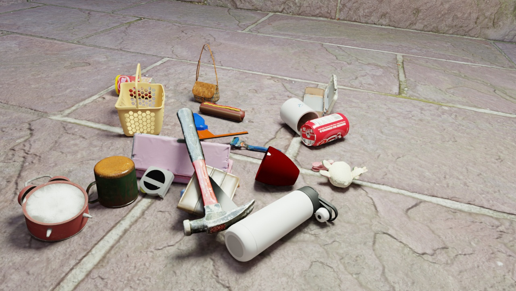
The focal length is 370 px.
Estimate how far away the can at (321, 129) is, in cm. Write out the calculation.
Opposite edges: (300, 136), (349, 123)
Physical size ≈ 14.5 cm
Size in pixels = √((349 − 300)² + (136 − 123)²) = 51 px
Distance from the camera = focal length × physical size / size in pixels = 370 × 14.5 / 51 = 105.2 cm
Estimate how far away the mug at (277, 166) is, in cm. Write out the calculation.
Opposite edges: (261, 162), (297, 178)
Physical size ≈ 9.5 cm
Size in pixels = √((297 − 261)² + (178 − 162)²) = 39 px
Distance from the camera = focal length × physical size / size in pixels = 370 × 9.5 / 39 = 90.1 cm
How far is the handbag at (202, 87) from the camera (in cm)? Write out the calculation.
Opposite edges: (206, 43), (212, 103)
Physical size ≈ 19.7 cm
Size in pixels = √((212 − 206)² + (103 − 43)²) = 60 px
Distance from the camera = focal length × physical size / size in pixels = 370 × 19.7 / 60 = 121.5 cm
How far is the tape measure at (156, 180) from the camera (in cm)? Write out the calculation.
Opposite edges: (142, 176), (169, 187)
Physical size ≈ 6.6 cm
Size in pixels = √((169 − 142)² + (187 − 176)²) = 29 px
Distance from the camera = focal length × physical size / size in pixels = 370 × 6.6 / 29 = 84.2 cm
